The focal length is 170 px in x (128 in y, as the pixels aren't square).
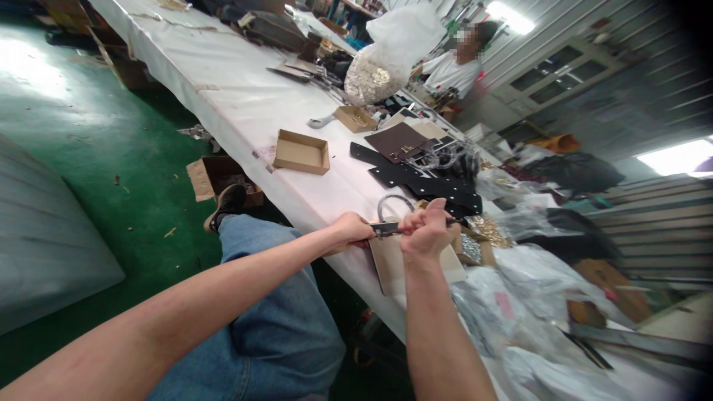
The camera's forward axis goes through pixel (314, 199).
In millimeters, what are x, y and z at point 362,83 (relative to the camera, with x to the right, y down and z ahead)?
(223, -712, 795)

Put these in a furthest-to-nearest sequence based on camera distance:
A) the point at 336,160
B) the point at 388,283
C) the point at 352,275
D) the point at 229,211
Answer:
the point at 229,211 → the point at 336,160 → the point at 352,275 → the point at 388,283

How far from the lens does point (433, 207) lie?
29.3cm

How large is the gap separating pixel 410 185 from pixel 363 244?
348 mm

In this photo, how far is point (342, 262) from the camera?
1.452 ft

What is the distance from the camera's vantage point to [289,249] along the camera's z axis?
251mm

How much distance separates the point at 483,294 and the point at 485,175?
0.738 meters

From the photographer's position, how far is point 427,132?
72.7 cm

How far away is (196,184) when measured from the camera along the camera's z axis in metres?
0.872

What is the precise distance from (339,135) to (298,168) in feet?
1.022

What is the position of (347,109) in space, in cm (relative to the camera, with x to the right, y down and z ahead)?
(14.2, -51.4, 74.0)

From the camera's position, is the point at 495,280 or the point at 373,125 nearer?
the point at 495,280

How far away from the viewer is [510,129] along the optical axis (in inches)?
114.56

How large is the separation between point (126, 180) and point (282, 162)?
1.102m

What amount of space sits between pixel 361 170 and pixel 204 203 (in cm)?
94.7

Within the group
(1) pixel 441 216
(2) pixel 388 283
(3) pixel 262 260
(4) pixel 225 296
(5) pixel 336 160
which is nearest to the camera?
(4) pixel 225 296

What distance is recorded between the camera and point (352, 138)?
0.671m

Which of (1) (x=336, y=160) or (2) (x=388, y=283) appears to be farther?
(1) (x=336, y=160)

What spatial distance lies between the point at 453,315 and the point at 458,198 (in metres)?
0.470

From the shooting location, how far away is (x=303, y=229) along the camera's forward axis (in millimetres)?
499

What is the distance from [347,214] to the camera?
379mm

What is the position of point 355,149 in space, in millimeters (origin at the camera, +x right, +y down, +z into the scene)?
(151, -247, 638)

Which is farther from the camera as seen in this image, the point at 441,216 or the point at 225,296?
the point at 441,216
